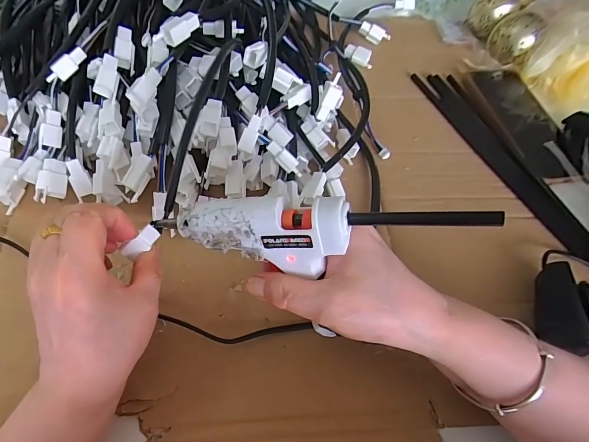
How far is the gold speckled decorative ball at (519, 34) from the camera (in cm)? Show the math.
Opposite edges: (533, 12), (496, 61)
Real size ≈ 7.7 cm
Apparent size = √((533 − 496)² + (61 − 12)²) = 61 px
Focal length ≈ 360 px
Depth = focal length × real size / apparent size = 360 × 7.7 / 61 = 45.4 cm
